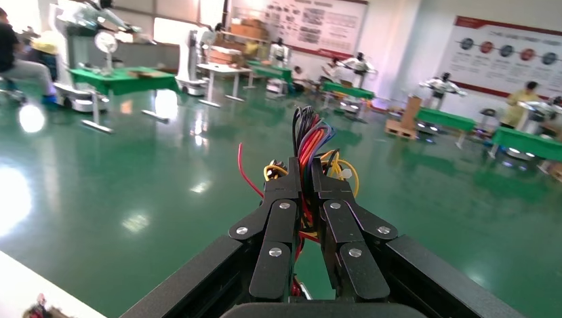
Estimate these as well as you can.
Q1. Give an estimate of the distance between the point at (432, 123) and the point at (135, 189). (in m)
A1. 5.925 meters

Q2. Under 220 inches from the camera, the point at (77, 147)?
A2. Yep

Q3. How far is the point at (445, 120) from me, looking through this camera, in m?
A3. 5.910 meters

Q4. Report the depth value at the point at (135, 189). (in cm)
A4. 260.8 centimeters

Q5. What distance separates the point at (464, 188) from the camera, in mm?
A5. 3962 millimeters

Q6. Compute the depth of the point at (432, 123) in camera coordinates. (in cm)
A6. 628.1 centimeters

